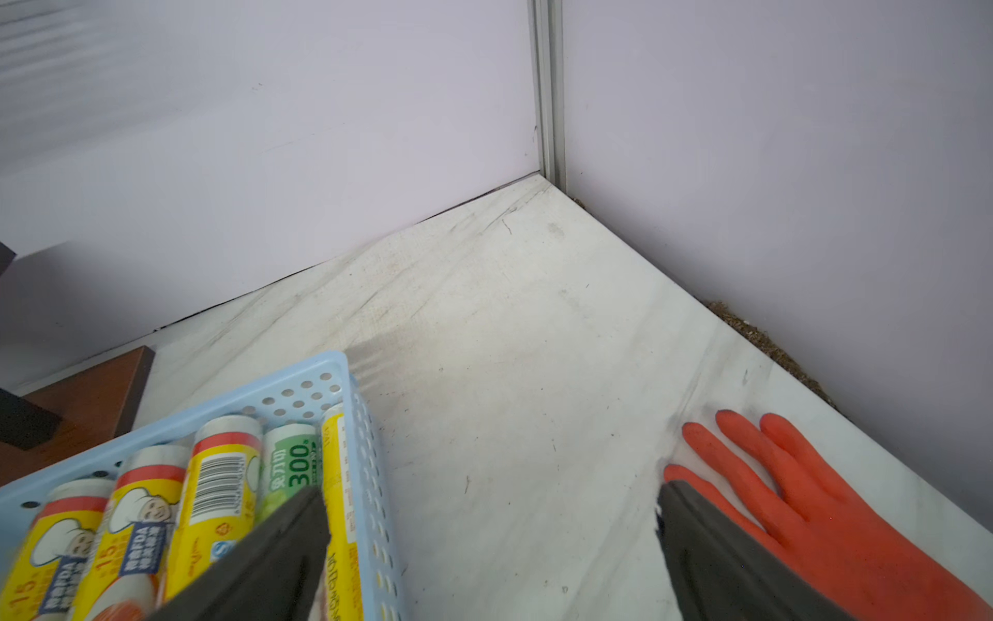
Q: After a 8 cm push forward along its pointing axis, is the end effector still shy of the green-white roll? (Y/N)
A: Y
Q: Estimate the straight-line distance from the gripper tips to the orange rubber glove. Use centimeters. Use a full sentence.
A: The gap from the gripper tips to the orange rubber glove is around 24.0 cm.
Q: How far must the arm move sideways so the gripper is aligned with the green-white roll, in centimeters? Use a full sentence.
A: The arm's lateral step to align the jaws with the green-white roll is 15.1 cm to the left.
